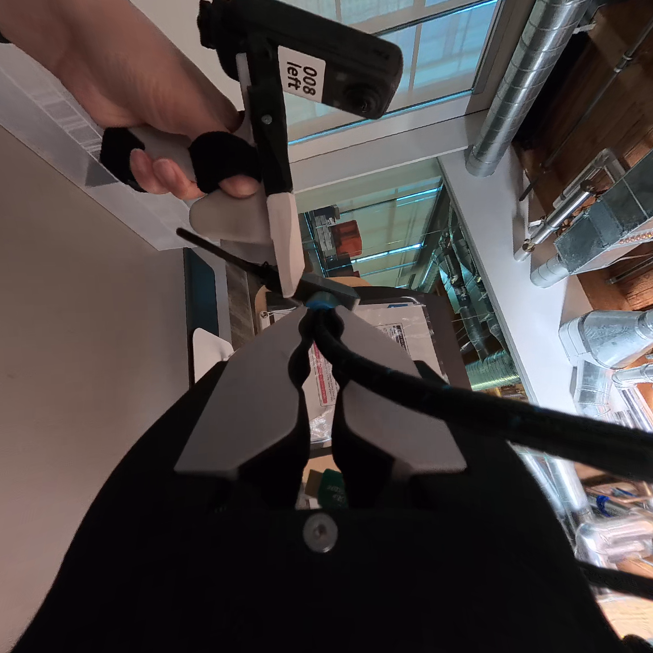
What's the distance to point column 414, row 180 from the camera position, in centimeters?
Roughly 349.4 cm from the viewpoint.
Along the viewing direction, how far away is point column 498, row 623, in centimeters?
Maybe 4.0 cm.
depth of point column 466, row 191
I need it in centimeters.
Around 312.5 cm.
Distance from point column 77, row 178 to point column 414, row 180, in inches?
About 148.6 in, straight-line.
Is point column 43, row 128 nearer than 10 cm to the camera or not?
Nope.
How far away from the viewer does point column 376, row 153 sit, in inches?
About 128.5 in.
